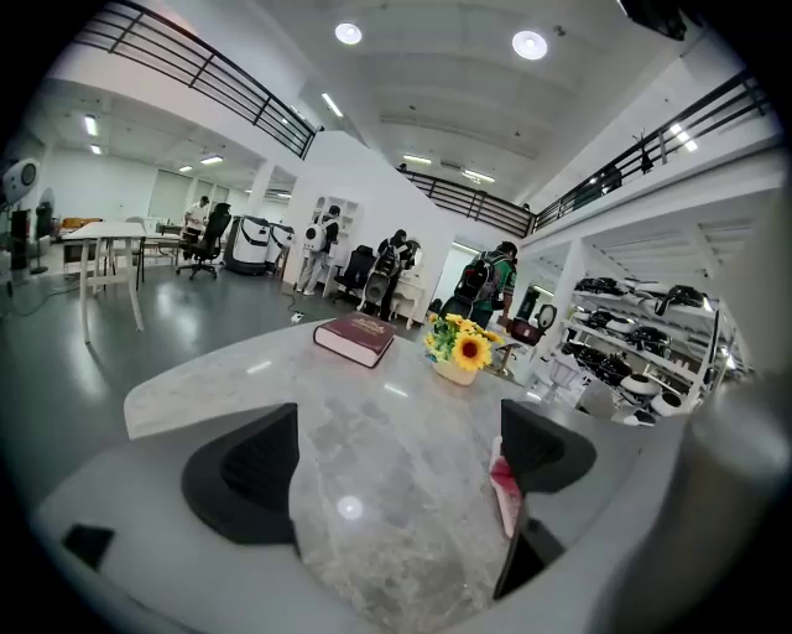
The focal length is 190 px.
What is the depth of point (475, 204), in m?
4.340
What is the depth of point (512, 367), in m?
3.189
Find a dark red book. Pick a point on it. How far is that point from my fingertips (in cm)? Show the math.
Where the fingertips would meet: at (412, 400), depth ≈ 11.0 cm
Dark red book: at (355, 339), depth ≈ 40.9 cm
Ahead = object depth - fingertip depth = 40.9 - 11.0 = 29.9 cm
Right of the fingertips ≈ -10.7 cm
Down from the fingertips ≈ 0.3 cm
Total distance = √(ahead² + right² + down²) = √(29.9² + (-10.7)² + 0.3²) = 31.8 cm
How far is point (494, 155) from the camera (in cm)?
430.2
